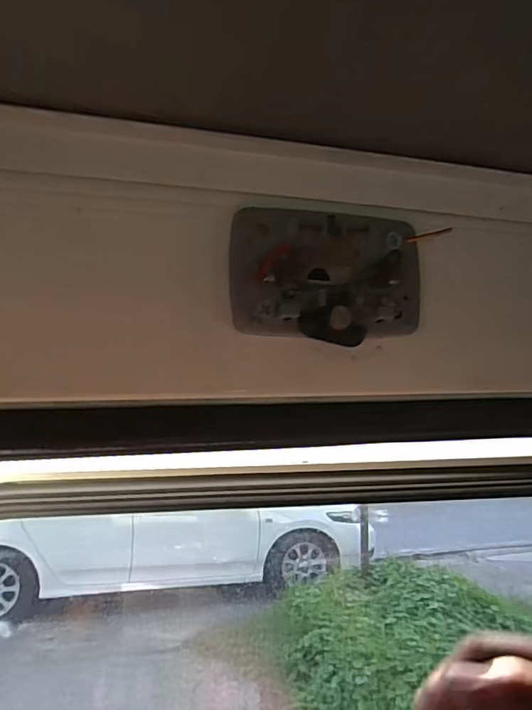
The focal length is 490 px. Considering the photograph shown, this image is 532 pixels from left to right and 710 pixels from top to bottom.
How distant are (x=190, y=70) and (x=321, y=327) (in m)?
0.59

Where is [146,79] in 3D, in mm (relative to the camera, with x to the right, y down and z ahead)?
(-153, -352, 630)

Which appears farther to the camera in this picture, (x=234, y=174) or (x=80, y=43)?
(x=80, y=43)

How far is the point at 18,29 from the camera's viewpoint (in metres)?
0.54

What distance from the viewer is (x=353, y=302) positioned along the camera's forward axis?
0.18 metres

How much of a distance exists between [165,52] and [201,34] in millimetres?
52

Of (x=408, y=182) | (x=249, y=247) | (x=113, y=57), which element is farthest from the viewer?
(x=113, y=57)

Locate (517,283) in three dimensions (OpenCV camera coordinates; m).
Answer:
(0.131, -0.037, 0.257)

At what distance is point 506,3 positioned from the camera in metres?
0.51

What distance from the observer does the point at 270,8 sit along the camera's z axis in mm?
625

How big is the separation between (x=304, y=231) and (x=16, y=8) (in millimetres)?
552

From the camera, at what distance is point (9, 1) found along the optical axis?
52.4 centimetres

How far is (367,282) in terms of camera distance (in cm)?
19.6

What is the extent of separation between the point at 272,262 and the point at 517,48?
1.663ft

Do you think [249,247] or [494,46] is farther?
[494,46]

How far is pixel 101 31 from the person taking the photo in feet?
1.94

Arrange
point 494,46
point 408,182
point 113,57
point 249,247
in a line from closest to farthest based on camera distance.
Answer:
point 249,247 → point 408,182 → point 494,46 → point 113,57

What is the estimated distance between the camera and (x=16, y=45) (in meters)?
0.54

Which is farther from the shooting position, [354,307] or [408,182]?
[408,182]

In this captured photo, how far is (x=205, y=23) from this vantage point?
62.1 centimetres

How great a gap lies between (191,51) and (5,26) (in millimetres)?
214

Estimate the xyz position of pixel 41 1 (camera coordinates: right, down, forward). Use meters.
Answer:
(-0.248, -0.391, 0.545)

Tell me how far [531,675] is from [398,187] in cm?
18.1
